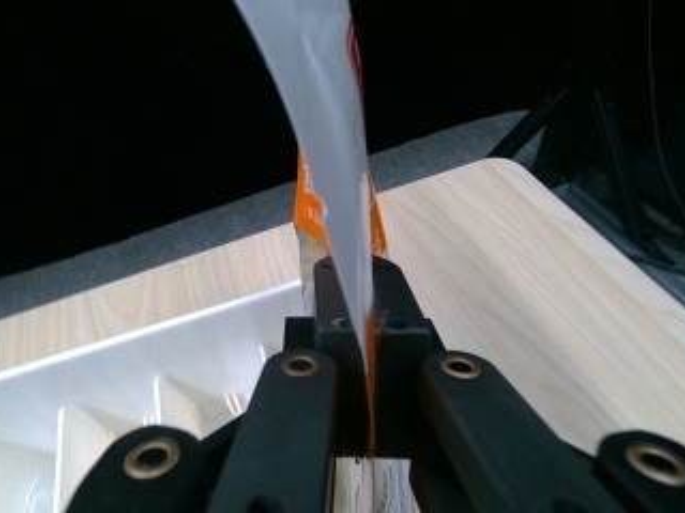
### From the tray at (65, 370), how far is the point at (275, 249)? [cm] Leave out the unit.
19

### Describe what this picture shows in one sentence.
A black gripper holds a thin white and orange packet upright beside a white compartmented tray on a pale wood-grain table.

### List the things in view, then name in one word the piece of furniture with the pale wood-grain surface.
Table

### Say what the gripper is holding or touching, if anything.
a thin white and orange packet

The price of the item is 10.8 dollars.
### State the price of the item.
10.8 dollars

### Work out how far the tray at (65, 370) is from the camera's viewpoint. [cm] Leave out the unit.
22

